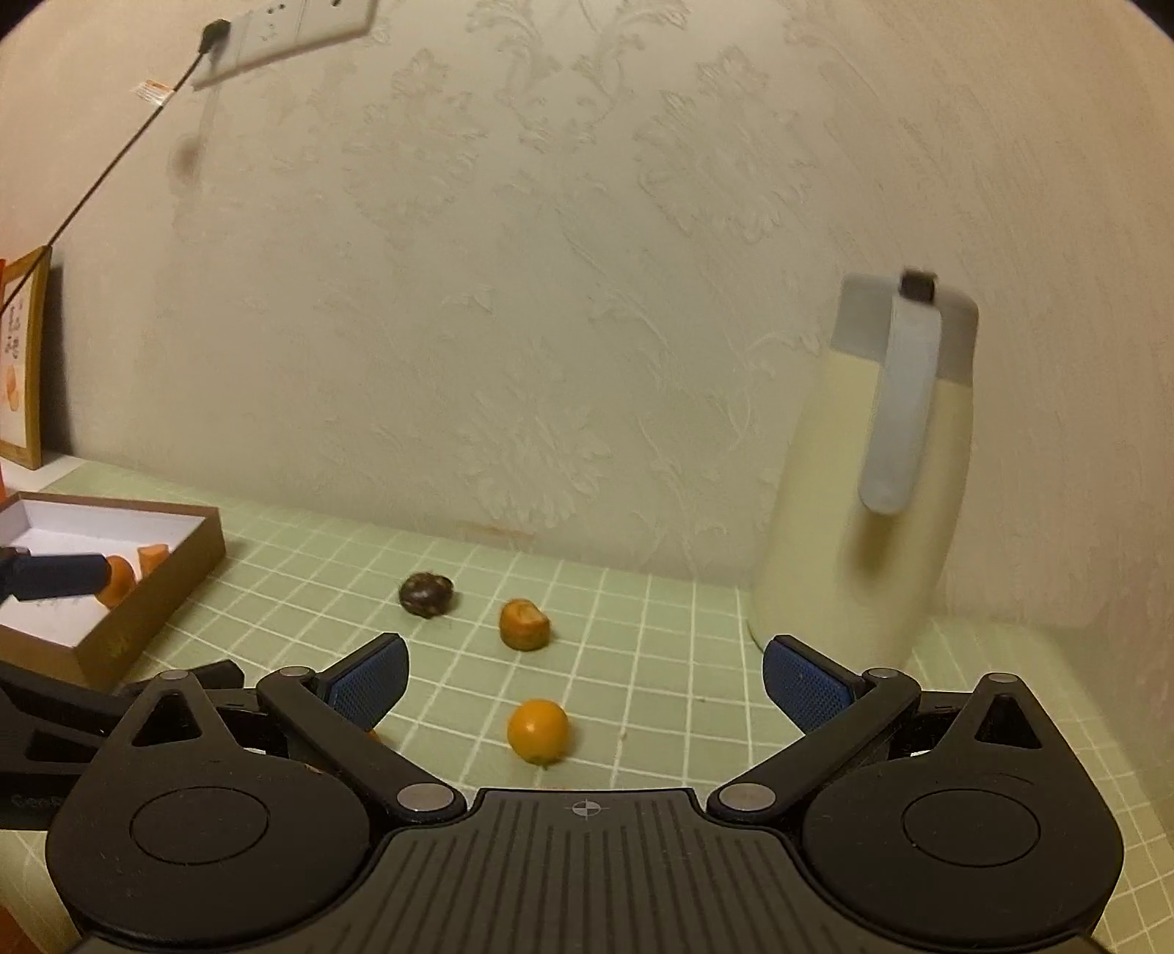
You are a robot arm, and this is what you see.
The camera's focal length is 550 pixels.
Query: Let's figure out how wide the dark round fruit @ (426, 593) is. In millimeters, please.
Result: 40 mm
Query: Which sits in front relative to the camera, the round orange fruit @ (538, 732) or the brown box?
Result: the round orange fruit
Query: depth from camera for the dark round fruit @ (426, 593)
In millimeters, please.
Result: 379 mm
